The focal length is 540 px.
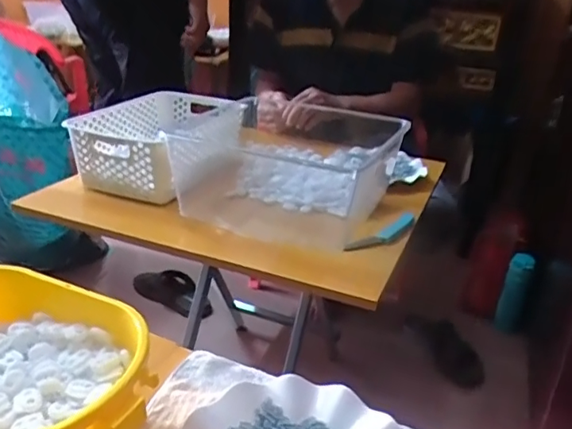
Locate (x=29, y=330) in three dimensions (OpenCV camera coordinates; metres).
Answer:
(-0.219, 0.100, 0.458)

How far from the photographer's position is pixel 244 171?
94.9 centimetres

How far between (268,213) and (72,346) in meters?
0.469

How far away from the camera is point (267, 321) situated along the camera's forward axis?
1331mm

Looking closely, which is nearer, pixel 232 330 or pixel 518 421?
pixel 518 421

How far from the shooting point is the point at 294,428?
0.440 metres

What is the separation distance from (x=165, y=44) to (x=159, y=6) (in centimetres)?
9.6

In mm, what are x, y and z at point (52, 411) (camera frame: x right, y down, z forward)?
(-171, 145, 392)

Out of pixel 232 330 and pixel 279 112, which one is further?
pixel 232 330

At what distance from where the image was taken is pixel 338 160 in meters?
0.950

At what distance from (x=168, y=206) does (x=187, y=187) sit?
47mm

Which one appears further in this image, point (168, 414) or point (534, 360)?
point (534, 360)

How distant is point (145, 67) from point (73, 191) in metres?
0.666

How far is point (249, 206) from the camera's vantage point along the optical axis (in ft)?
2.899

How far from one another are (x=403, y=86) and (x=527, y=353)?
77.2 cm

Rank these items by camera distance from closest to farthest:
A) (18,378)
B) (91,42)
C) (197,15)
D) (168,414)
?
(18,378) < (168,414) < (197,15) < (91,42)

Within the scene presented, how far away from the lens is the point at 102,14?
1.386m

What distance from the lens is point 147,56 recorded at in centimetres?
143.5

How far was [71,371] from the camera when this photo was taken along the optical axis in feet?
1.400

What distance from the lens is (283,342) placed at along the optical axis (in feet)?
4.206

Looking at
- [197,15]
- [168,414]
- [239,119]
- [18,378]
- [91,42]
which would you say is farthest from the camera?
[91,42]

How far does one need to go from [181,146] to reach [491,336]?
0.882 m

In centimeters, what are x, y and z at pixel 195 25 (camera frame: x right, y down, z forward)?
(-23.1, -48.4, 137.3)
